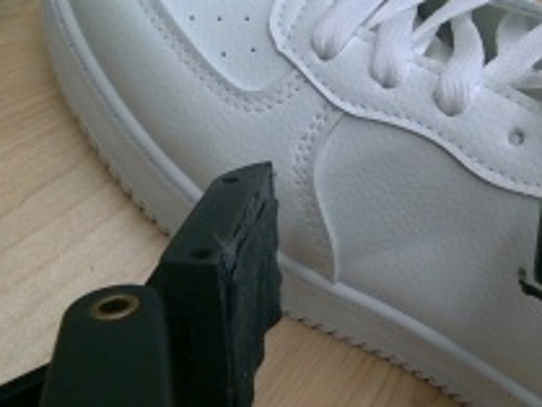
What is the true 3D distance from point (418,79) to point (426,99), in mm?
Roughly 6 millimetres.
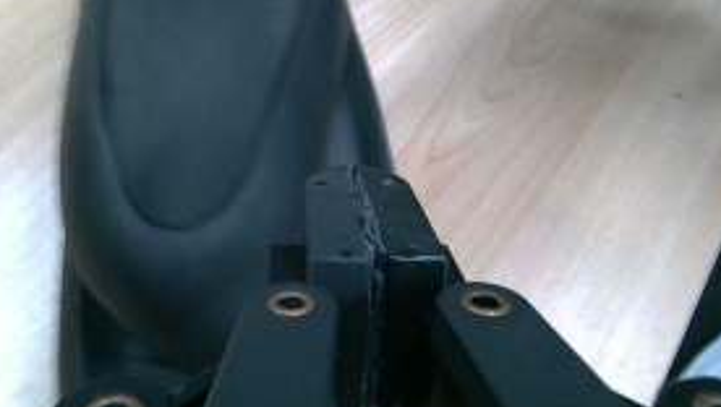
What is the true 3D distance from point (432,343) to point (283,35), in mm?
Roughly 156 millimetres.
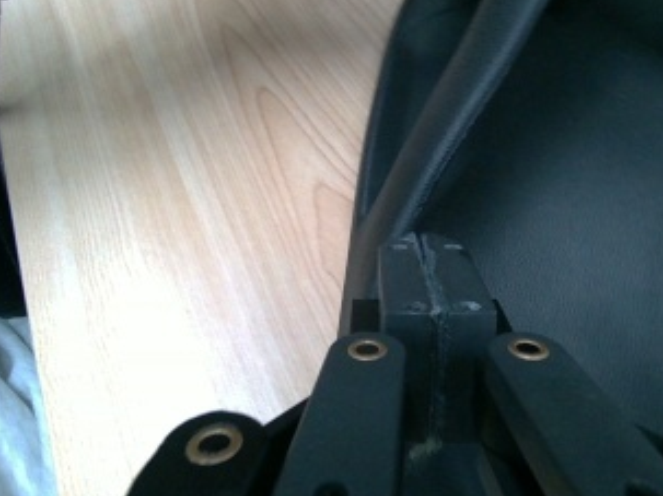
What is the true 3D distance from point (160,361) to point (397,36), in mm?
Roughly 153 millimetres.
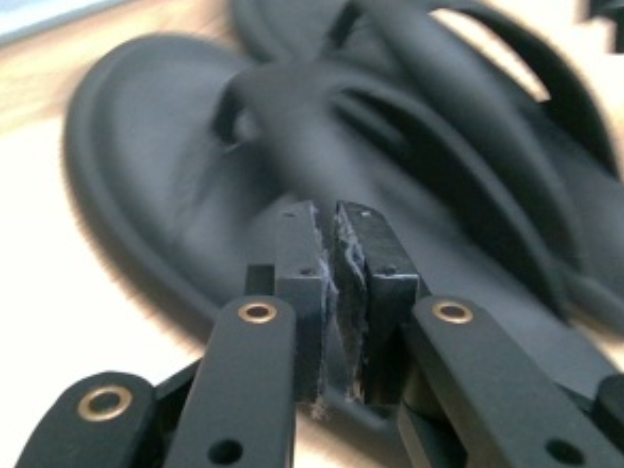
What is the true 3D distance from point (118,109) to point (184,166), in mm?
Roughly 35 millimetres.
